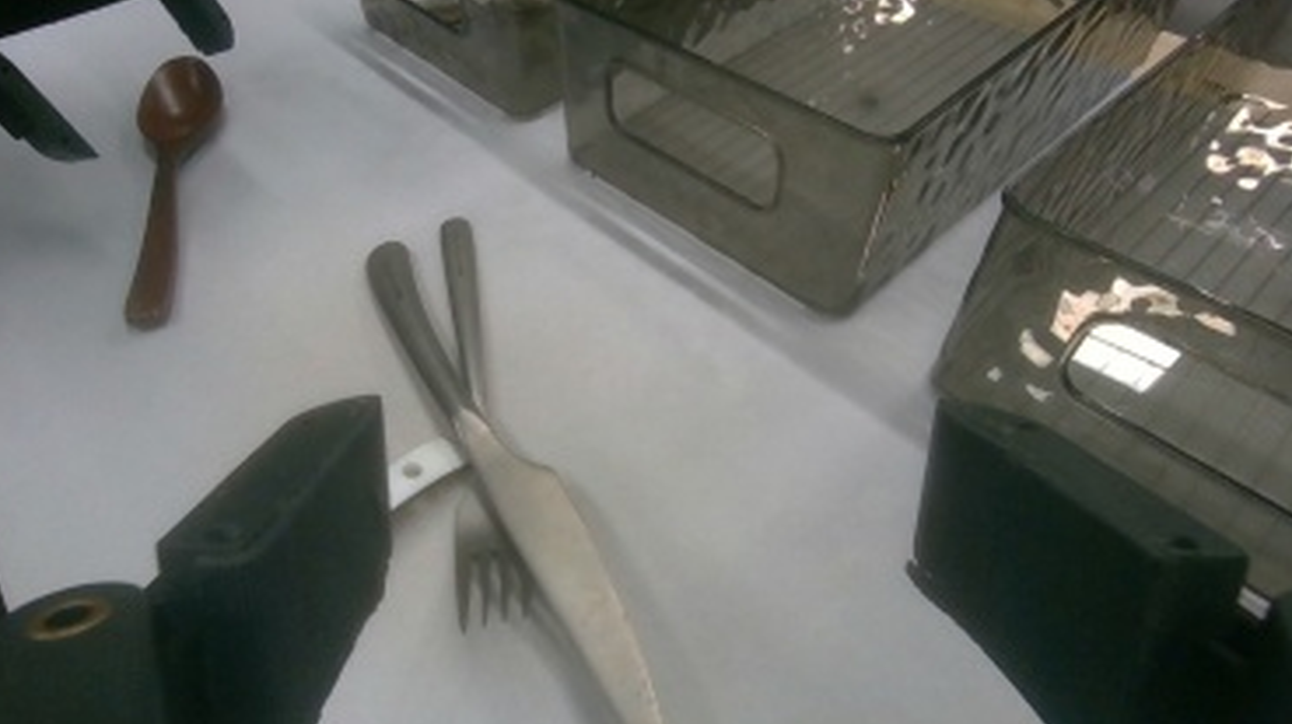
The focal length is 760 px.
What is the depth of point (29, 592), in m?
0.23
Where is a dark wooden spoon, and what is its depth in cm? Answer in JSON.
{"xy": [180, 106], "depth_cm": 36.3}
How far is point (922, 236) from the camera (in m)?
0.28
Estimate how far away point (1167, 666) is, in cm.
6.6
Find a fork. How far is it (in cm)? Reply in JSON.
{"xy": [495, 575], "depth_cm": 22.1}
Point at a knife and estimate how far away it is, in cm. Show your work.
Pixel: (526, 498)
Edge pixels: (510, 531), (567, 497)
Span in pixels = sqrt((567 - 510)^2 + (531 - 497)^2) = 66 px
Actual span ≈ 1.9 cm
Depth = focal length * actual span / span in pixels = 760 * 1.9 / 66 = 21.9 cm
